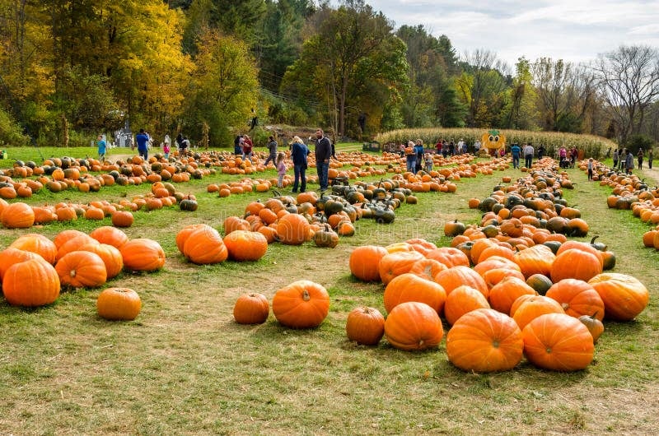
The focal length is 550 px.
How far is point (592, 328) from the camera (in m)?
4.97
